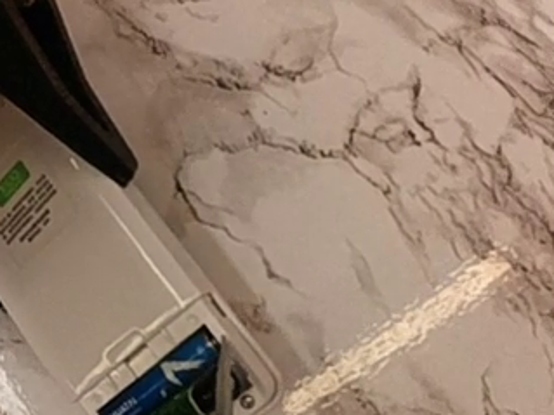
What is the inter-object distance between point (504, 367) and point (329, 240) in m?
0.074

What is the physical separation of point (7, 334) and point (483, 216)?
0.171 m

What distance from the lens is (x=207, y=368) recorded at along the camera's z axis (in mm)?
160

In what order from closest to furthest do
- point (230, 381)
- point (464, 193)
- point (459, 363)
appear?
1. point (230, 381)
2. point (459, 363)
3. point (464, 193)

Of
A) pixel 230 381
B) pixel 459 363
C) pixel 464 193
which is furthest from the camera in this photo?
pixel 464 193

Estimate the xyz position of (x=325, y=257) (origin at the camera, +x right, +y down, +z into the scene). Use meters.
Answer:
(0.016, 0.017, 0.199)

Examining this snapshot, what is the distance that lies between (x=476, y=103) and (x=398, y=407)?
117mm

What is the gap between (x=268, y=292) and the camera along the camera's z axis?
19.4 centimetres

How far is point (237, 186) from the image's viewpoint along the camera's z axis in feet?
0.677

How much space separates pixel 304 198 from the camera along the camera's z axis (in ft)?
0.674

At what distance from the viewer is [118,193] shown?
165 mm

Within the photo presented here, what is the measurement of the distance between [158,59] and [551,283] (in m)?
0.166

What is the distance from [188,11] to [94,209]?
10.6cm

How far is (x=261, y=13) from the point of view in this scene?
23.3cm

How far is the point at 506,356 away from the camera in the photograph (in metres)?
0.189

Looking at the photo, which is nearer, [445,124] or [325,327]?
[325,327]

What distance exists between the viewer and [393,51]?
0.228 metres

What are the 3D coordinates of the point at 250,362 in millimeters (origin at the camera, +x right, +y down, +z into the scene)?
(-7, 43, 162)

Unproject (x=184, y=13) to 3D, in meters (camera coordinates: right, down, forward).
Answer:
(-0.035, -0.079, 0.232)

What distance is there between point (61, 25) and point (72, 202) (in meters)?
0.055

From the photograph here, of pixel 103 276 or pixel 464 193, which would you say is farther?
pixel 464 193

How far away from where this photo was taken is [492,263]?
200mm

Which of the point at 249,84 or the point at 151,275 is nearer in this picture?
the point at 151,275
